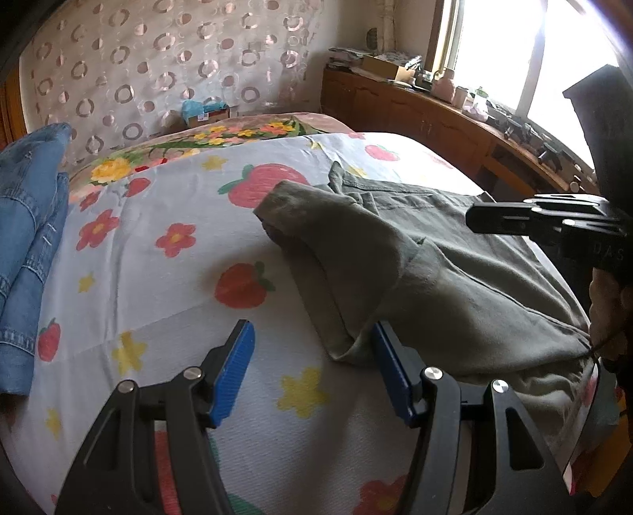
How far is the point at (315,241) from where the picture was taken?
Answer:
0.14 metres
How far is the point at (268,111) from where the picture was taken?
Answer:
1.66 metres
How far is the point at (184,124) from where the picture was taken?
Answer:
1.42 metres
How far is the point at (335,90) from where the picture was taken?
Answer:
1.62 metres
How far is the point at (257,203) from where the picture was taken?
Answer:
0.20 metres
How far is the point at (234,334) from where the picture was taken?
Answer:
0.10 metres
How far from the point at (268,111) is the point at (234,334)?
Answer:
2.02 metres
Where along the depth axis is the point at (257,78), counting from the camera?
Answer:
1.42 metres
